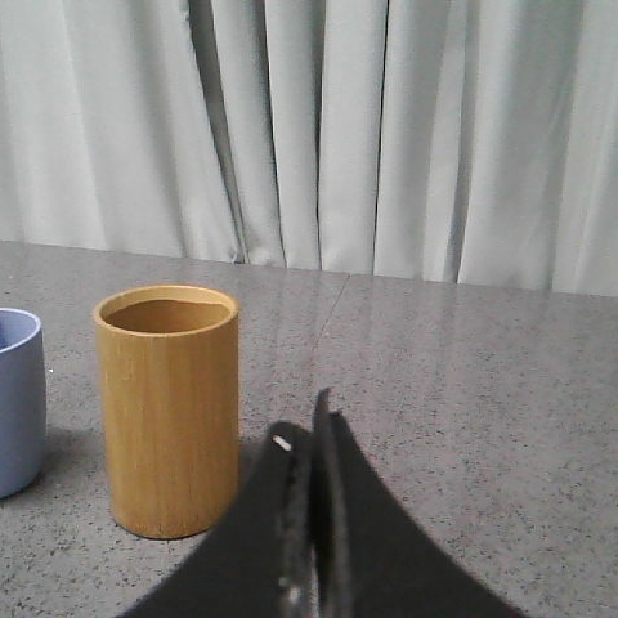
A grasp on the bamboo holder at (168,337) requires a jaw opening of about 8cm.
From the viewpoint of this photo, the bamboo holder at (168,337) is 33cm away.
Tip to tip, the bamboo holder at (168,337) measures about 15cm.
